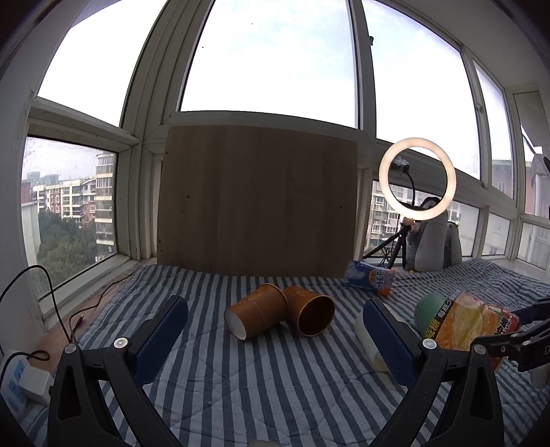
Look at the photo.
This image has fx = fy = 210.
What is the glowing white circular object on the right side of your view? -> It is a ring light.
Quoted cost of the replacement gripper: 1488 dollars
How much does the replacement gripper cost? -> 1488 dollars
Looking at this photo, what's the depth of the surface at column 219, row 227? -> It's roughly 21.0 in from the lens.
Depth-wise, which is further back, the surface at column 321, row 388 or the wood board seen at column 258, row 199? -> I think the wood board seen at column 258, row 199.
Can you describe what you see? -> I see a striped cloth with a few cylindrical objects and colorful packages on it, my black gripper fingers in front, and a room with tall windows looking out on apartment buildings.
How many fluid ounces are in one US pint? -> 16 fluid ounces
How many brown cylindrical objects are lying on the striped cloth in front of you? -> There are two brown cylindrical objects.
